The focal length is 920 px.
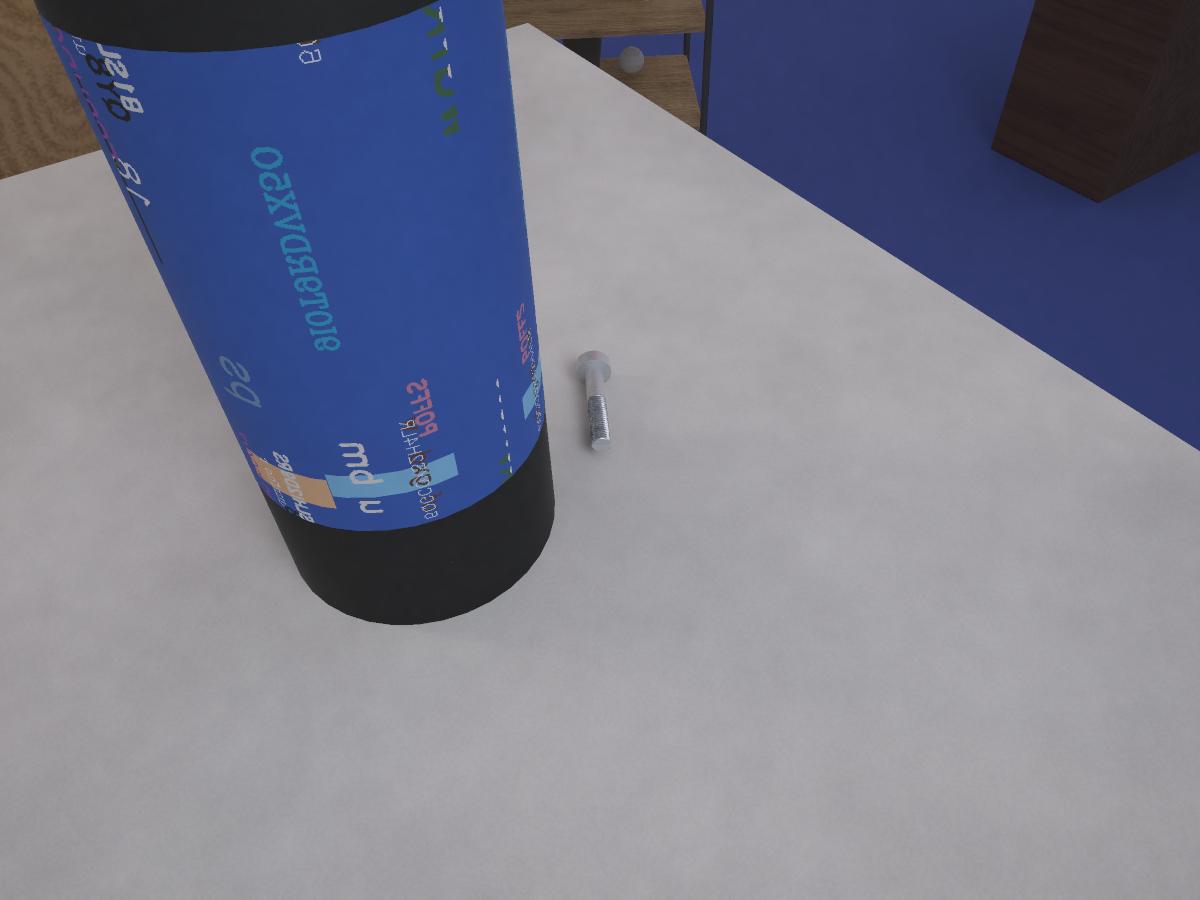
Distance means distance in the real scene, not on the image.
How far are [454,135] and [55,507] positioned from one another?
193mm

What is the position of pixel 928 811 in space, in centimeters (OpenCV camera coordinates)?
(7.3, 8.0, 20.2)

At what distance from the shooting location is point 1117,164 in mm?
1774

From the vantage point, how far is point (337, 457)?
0.19 metres

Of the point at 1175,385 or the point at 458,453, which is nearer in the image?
the point at 458,453

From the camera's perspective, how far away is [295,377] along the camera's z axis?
0.577ft

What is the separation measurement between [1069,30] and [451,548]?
1.95m

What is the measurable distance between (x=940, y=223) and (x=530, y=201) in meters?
1.63

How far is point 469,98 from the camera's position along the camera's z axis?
15.5 cm

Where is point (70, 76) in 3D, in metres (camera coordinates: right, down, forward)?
(-0.085, -0.060, 0.147)

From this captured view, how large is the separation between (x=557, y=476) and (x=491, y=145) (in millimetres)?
125

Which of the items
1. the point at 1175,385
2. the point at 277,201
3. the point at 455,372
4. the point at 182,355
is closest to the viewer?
the point at 277,201

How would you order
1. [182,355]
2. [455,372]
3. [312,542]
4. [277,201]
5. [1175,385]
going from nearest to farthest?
[277,201] → [455,372] → [312,542] → [182,355] → [1175,385]

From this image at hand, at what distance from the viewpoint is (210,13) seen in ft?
0.41

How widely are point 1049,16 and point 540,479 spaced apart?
1939 millimetres

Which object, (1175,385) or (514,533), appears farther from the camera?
(1175,385)

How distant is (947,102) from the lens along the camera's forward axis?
7.026 ft

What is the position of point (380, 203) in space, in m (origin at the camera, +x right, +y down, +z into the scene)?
(-0.037, -0.041, 0.153)

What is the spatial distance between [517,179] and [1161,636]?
0.19 m

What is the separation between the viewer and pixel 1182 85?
1.73 meters

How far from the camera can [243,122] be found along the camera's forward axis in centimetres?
13.8

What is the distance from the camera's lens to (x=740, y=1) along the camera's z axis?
2582 millimetres

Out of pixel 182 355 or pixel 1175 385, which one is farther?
pixel 1175 385
